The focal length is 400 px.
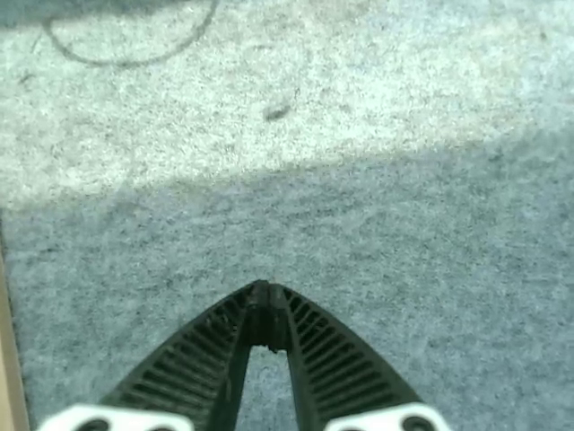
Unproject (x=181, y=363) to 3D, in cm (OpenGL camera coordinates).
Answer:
(-2.6, -3.3, -9.0)

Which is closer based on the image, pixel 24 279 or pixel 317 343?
pixel 317 343

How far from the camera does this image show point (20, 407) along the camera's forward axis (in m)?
0.153

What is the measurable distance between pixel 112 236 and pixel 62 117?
65 mm

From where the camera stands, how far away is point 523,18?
0.207 metres

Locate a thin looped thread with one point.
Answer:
(126, 63)

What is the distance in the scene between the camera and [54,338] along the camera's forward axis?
16.3 cm

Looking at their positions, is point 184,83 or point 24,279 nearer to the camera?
point 24,279

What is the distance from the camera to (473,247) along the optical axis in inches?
6.87

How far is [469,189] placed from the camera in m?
0.182

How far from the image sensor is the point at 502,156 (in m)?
0.186

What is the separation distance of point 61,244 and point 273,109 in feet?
0.363

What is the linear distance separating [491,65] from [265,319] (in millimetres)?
169

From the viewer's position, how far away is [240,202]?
0.179 m

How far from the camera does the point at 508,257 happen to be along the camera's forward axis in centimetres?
17.3

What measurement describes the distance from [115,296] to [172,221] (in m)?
0.038

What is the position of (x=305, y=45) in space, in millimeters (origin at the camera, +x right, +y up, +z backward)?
(4, 85, -202)

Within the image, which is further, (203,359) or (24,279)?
(24,279)
